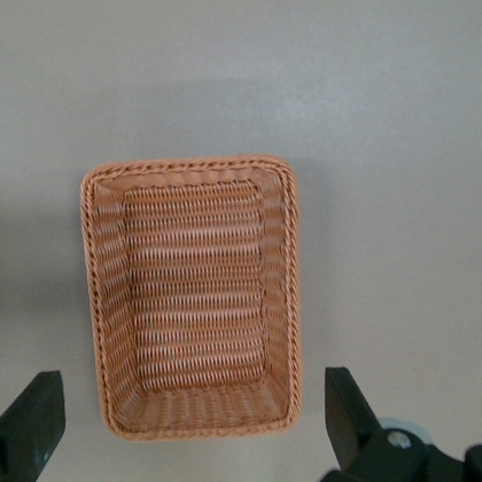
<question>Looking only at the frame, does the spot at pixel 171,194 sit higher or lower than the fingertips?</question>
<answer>The spot at pixel 171,194 is higher in the frame.</answer>
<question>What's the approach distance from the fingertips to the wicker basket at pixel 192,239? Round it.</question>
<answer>Something like 40 centimetres.</answer>
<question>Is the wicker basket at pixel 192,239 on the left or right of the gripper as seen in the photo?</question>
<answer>Going by the photo, left.</answer>
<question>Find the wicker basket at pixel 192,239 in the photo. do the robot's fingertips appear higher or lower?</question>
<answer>In the photo, the robot's fingertips appear lower than the wicker basket at pixel 192,239.</answer>
